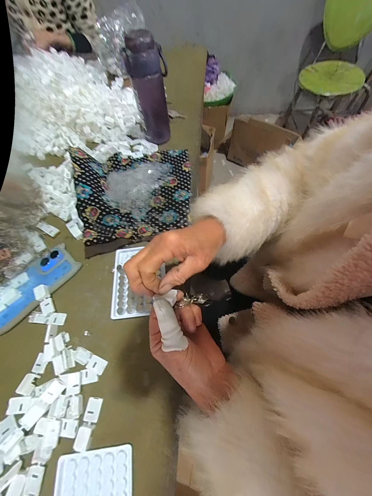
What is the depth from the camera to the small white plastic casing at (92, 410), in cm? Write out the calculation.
Edges: (96, 397), (89, 423)
Real size across the line of sight ≈ 3.8 cm
Size in pixels = √((96 - 89)² + (423 - 397)²) = 27 px
Focal length ≈ 190 px
Distance from the camera = focal length · real size / size in pixels = 190 · 3.8 / 27 = 26.7 cm
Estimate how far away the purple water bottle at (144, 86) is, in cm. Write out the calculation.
Edges: (132, 29), (166, 143)
Real size across the line of sight ≈ 28.0 cm
Size in pixels = √((166 - 132)² + (143 - 29)²) = 119 px
Distance from the camera = focal length · real size / size in pixels = 190 · 28.0 / 119 = 44.7 cm
